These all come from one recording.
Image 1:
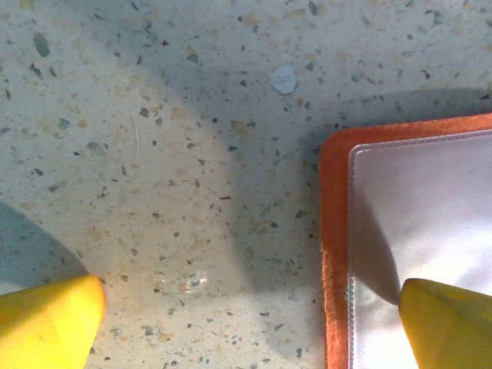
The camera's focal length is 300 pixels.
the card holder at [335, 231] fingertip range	0.033 meters
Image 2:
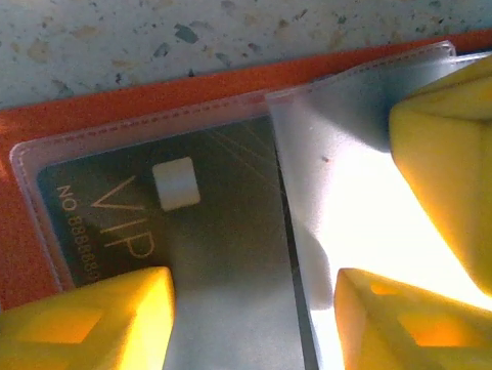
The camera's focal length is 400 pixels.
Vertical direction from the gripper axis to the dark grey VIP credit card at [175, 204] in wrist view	up
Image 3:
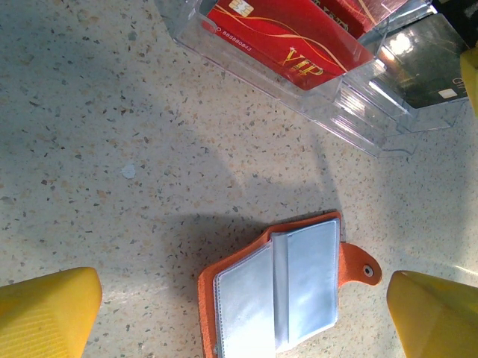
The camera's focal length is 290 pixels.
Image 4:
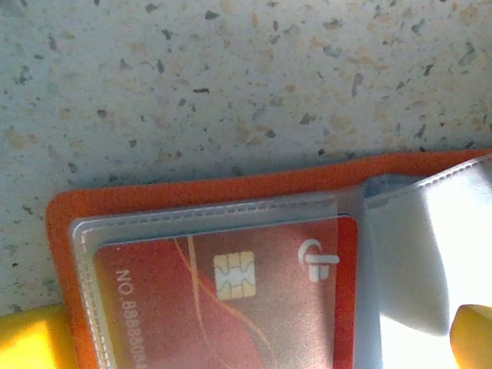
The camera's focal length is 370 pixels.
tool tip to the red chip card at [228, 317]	0.015 meters
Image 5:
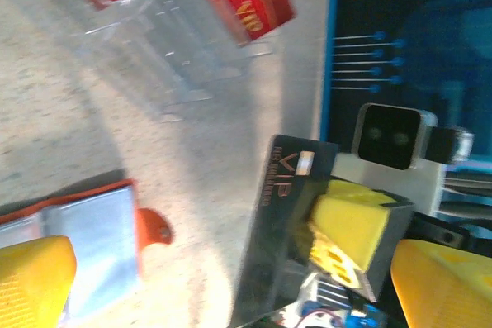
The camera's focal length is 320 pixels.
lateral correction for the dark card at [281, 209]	right
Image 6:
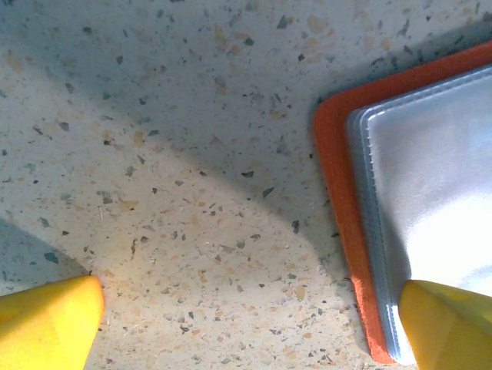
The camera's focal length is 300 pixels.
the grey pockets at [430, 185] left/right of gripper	right
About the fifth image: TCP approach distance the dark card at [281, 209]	0.042 meters
